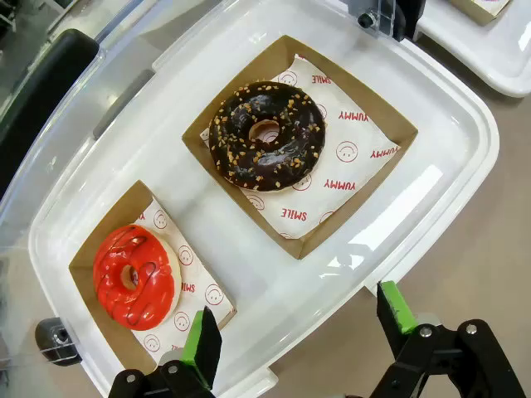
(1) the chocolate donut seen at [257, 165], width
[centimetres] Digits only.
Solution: 8.7
